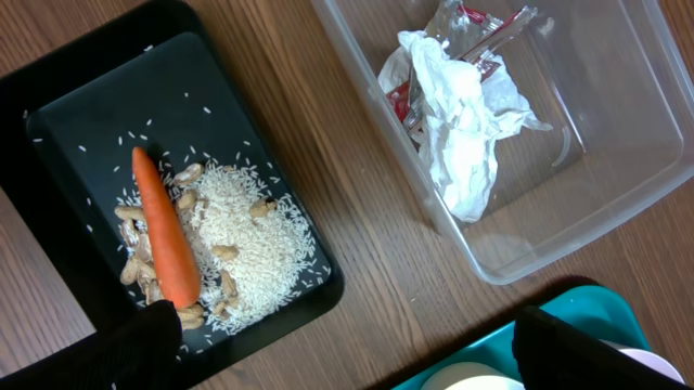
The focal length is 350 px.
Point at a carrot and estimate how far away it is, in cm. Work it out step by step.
Location: (165, 233)
Edge pixels: (136, 147), (188, 305)
Apparent size = √((188 - 136)² + (305 - 147)²) = 166 px
True size ≈ 13.6 cm
Distance = focal length × true size / apparent size = 350 × 13.6 / 166 = 28.7 cm
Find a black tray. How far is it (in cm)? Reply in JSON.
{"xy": [76, 119], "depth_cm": 29.2}
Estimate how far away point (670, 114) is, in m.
0.236
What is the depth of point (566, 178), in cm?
32.9
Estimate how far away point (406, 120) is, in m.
0.285
